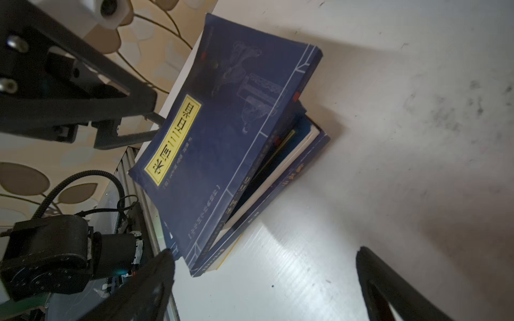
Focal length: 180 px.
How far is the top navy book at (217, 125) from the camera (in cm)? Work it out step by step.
Real span ≈ 18.9 cm
Endpoints: (166, 226), (265, 33)
Span in the image = sqrt((265 - 166)^2 + (226 - 33)^2) = 217 px
Depth = focal length * real span / span in the image = 180 * 18.9 / 217 = 15.7 cm
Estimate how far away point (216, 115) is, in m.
0.166
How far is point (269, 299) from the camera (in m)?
0.174
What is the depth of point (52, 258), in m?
0.232
